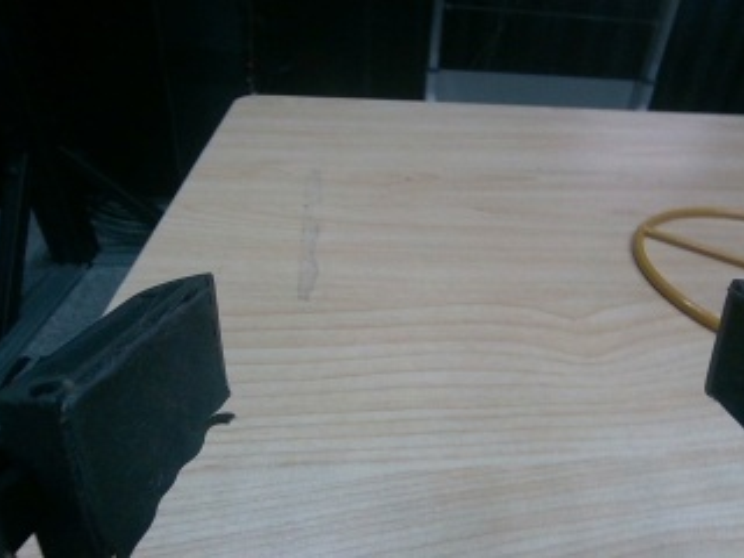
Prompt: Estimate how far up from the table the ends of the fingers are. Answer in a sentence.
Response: The fingertips are 6.7 centimetres off the table.

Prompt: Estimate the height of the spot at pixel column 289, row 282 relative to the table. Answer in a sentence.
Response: Relative to the table, the height of the spot at pixel column 289, row 282 is 0.0 centimetres.

